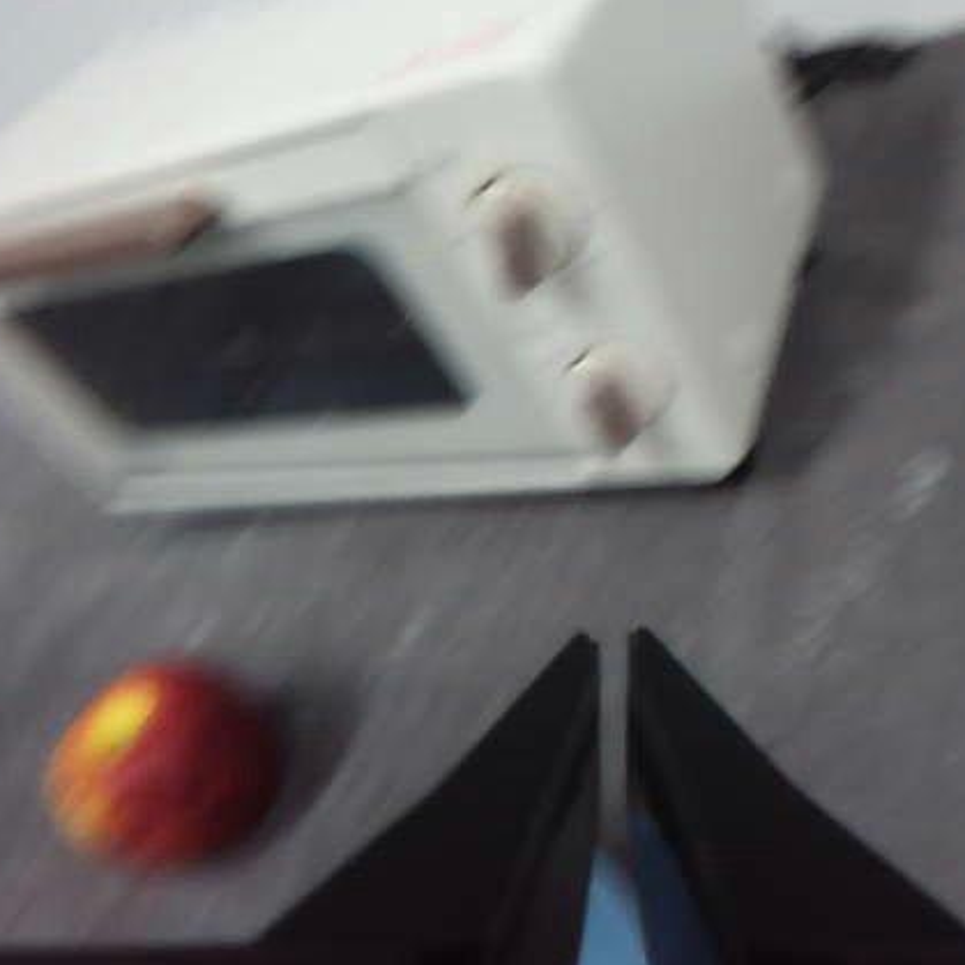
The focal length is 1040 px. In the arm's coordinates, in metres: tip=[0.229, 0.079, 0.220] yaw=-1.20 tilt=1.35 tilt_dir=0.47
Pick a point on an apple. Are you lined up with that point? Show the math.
Apple: at (166, 768)
Where the gripper would land if lowered vertically: below the image
Offset right in the image ≈ -0.224 m
Offset up in the image ≈ 0.140 m
Image right, in the arm's axes = (cos(yaw), sin(yaw)) = (cos(-1.20), sin(-1.20)) = (0.362, -0.932)
Image up, in the arm's axes = (-sin(yaw), cos(yaw)) = (0.932, 0.362)
Move = offset right * image right + offset up * image up = -0.224 * (0.362, -0.932) + 0.140 * (0.932, 0.362) = (0.049, 0.259) m
Target = tip + move = (0.229, 0.079) + (0.049, 0.259) = (0.278, 0.338) m
Distance to move = sqrt(0.049^2 + 0.259^2) = 0.264 m
Lined up (within 0.02 m)? 0.264 >= 0.02, so no
